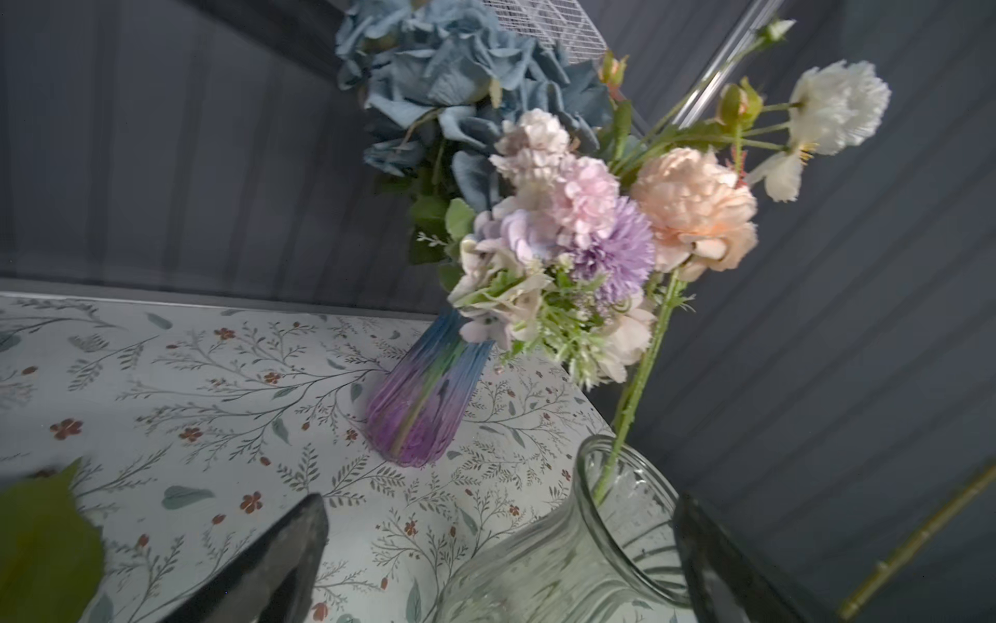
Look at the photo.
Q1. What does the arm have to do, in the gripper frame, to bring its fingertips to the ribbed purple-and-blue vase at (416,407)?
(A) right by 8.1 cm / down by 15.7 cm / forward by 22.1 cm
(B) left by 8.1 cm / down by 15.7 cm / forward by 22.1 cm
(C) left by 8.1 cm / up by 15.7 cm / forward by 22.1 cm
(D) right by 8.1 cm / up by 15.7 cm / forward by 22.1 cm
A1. B

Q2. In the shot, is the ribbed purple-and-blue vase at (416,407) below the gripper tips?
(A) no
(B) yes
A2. A

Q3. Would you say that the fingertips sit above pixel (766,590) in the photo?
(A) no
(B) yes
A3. B

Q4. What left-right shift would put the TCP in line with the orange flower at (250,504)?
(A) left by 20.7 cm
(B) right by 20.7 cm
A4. A

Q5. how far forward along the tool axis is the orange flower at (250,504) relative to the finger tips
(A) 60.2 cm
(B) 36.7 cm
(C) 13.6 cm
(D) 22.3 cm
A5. C

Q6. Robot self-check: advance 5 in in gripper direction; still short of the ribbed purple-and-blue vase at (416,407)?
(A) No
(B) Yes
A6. B

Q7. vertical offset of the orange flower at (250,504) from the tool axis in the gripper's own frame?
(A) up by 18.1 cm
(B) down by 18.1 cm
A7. B

